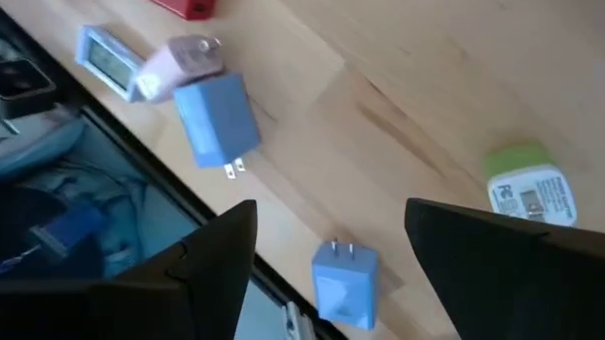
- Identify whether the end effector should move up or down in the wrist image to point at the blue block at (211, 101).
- Up
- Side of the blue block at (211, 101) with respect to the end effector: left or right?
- Left
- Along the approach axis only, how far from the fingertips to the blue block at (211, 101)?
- 10.7cm
